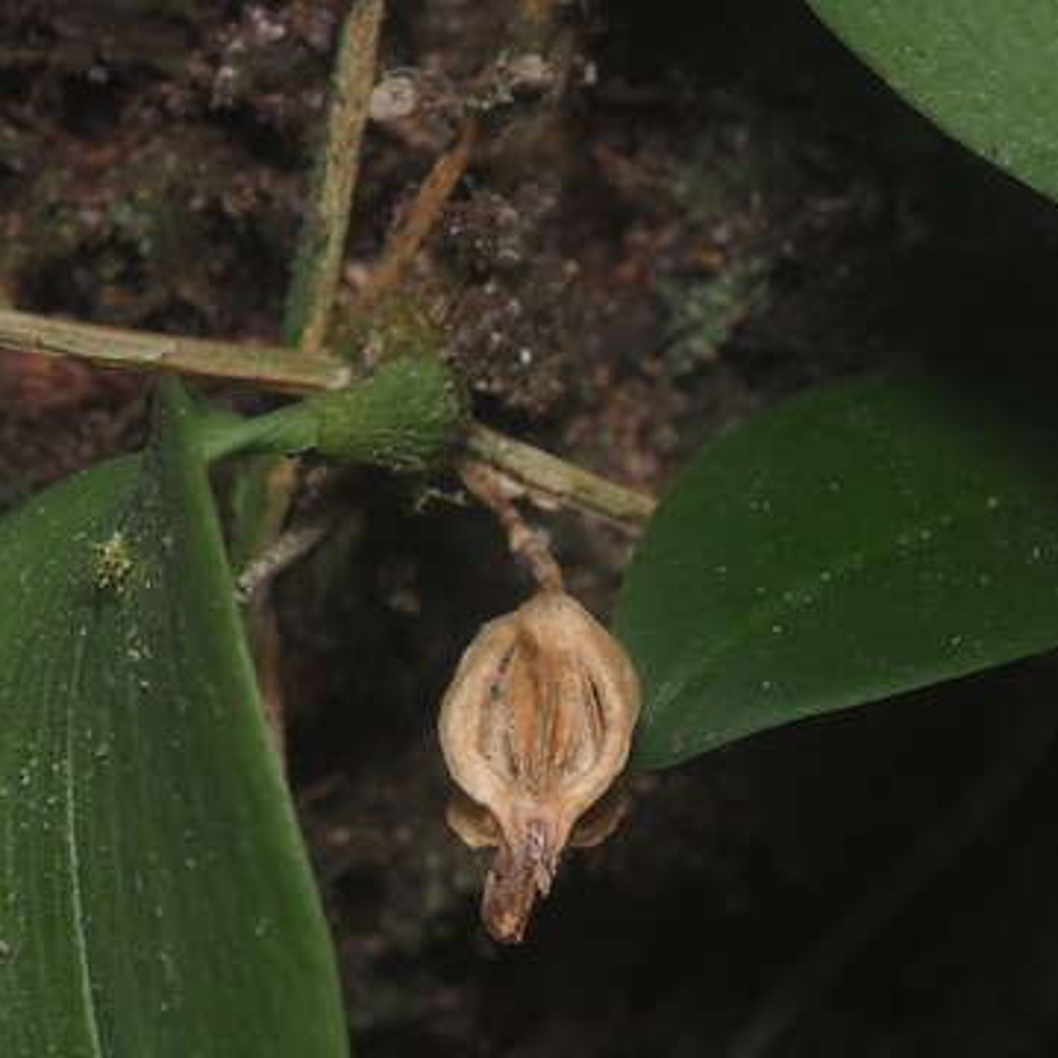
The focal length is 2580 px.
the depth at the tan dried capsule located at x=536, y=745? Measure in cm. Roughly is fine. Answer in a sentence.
From the viewpoint of this photo, the tan dried capsule located at x=536, y=745 is 11 cm away.
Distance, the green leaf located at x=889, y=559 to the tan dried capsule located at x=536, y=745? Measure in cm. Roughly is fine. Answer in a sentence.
distance from the green leaf located at x=889, y=559 to the tan dried capsule located at x=536, y=745 is roughly 2 cm
